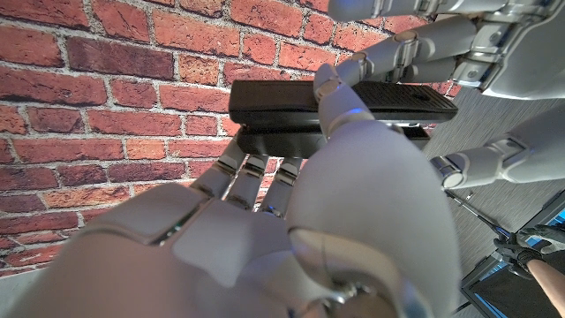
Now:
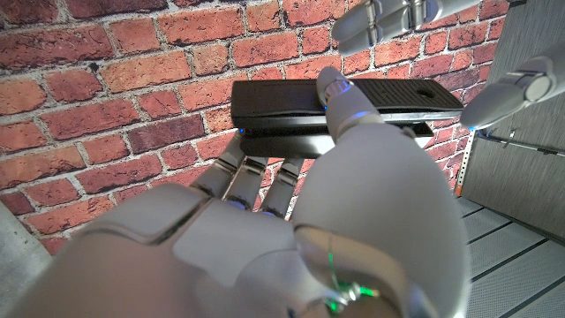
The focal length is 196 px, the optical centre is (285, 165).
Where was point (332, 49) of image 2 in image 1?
[331, 45]
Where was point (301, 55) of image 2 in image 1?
[301, 38]
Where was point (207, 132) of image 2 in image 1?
[176, 79]
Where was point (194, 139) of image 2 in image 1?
[158, 80]
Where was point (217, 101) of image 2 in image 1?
[197, 47]
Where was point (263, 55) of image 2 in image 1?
[263, 19]
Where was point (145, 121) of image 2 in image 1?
[96, 33]
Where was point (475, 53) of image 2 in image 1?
hidden
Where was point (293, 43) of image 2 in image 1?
[297, 22]
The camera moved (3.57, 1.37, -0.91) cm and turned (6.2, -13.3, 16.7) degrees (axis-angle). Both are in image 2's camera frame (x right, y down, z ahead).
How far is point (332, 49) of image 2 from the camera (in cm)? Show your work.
Same point in image 1: (331, 45)
Lens distortion: small, but non-square pixels can throw off triangulation
Depth ≈ 57.5 cm
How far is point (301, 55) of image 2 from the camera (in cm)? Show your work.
Same point in image 1: (301, 38)
Lens distortion: small, but non-square pixels can throw off triangulation
Depth ≈ 55.6 cm
